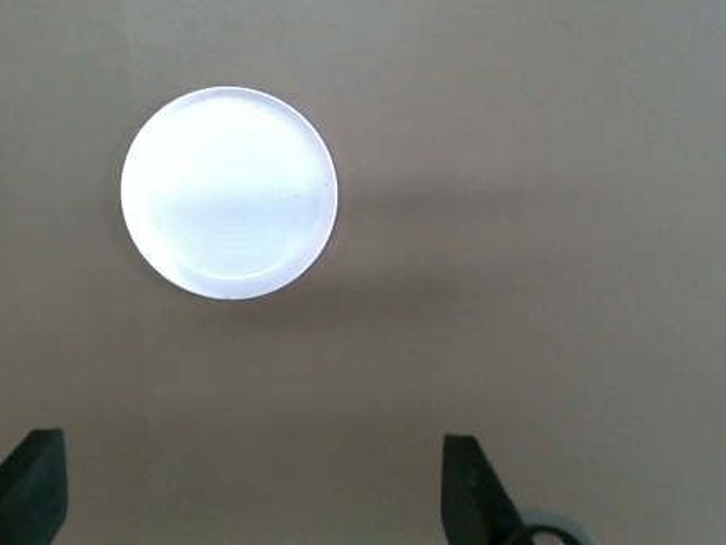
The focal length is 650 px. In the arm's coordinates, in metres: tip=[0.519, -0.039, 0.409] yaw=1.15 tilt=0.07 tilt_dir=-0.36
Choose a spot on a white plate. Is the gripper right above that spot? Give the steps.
White plate: at (226, 171)
Going straight down, the gripper lands at: (284, 197)
Gap right in the picture ≈ -0.050 m
Gap up in the picture ≈ 0.023 m
Picture right, in the arm's axes = (cos(yaw), sin(yaw)) = (cos(1.15), sin(1.15)) = (0.408, 0.913)
Picture up, in the arm's axes = (-sin(yaw), cos(yaw)) = (-0.913, 0.408)
Move = gap right × picture right + gap up × picture up = -0.050 × (0.408, 0.913) + 0.023 × (-0.913, 0.408) = (-0.041, -0.036) m
New position = tip + move = (0.519, -0.039) + (-0.041, -0.036) = (0.478, -0.075) m
Distance to move = √((-0.041)² + (-0.036)²) = 0.055 m
Lined up (within 0.02 m)? 0.055 ≥ 0.02, so no
